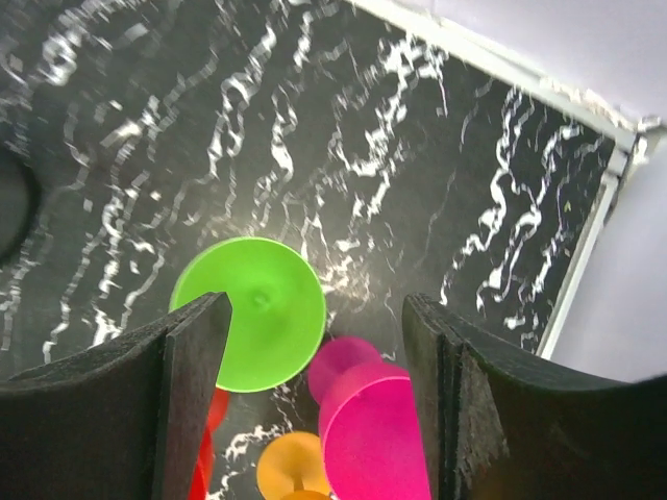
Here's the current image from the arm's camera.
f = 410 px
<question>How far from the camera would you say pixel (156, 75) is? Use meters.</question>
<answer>0.379</answer>
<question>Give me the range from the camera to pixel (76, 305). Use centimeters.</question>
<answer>36.2</answer>
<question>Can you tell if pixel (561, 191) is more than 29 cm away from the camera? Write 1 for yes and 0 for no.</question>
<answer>1</answer>
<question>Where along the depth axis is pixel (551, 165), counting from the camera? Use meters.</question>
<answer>0.429</answer>
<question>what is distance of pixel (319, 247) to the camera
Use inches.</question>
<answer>15.5</answer>
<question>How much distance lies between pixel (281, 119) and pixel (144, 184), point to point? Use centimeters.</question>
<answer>14.2</answer>
